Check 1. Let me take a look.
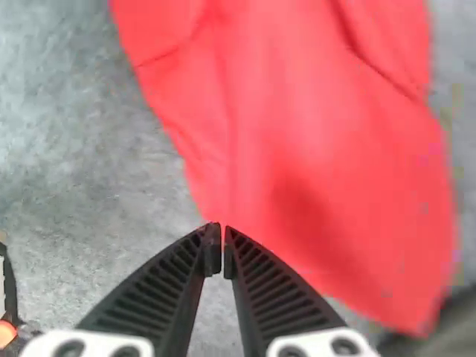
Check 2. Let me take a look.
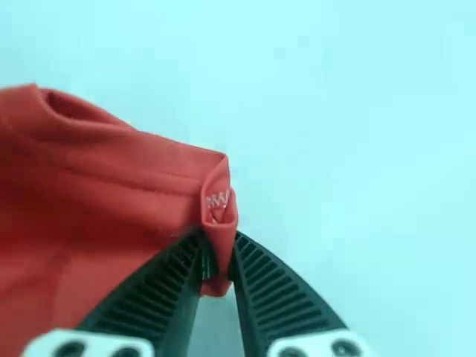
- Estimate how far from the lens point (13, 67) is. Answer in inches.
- Around 12.1 inches.
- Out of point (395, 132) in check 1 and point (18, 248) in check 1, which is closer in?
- Point (395, 132) in check 1 is closest.
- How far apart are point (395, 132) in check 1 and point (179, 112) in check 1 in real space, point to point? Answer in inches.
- I get 5.4 inches.
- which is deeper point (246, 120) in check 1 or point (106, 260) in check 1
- Looks like point (106, 260) in check 1.
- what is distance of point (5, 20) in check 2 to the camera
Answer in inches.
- It's roughly 12.5 inches from the lens.
